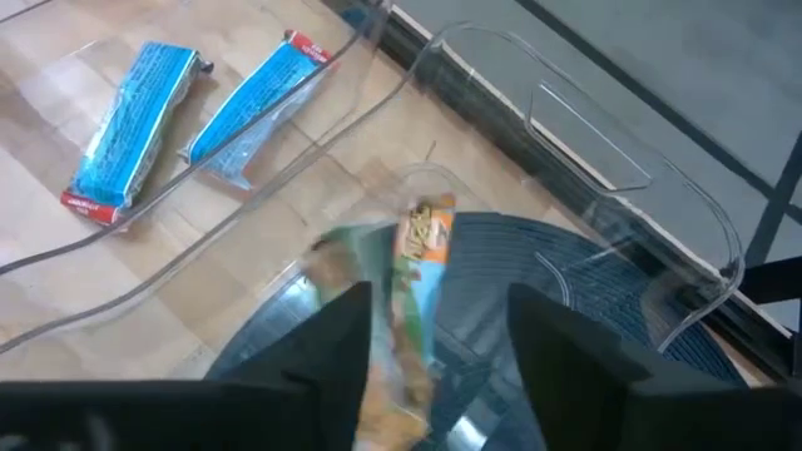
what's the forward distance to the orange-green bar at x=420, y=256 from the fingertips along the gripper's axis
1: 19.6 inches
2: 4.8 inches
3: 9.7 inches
2
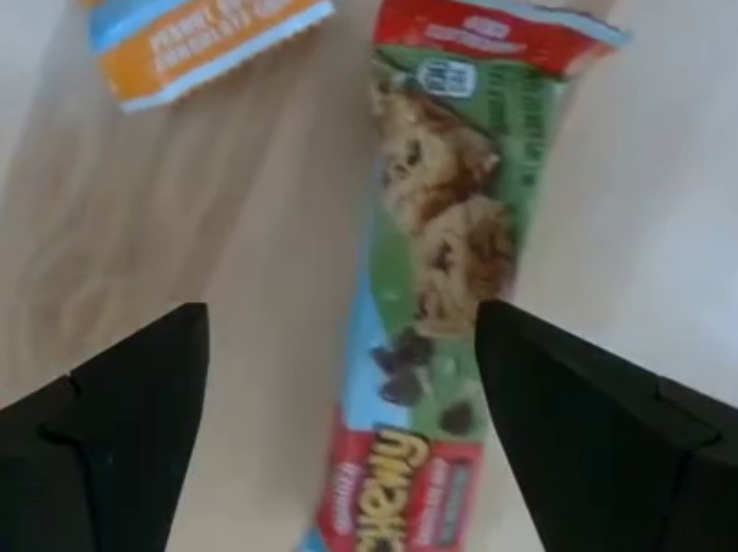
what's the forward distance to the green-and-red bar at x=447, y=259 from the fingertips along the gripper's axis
0.3 inches.
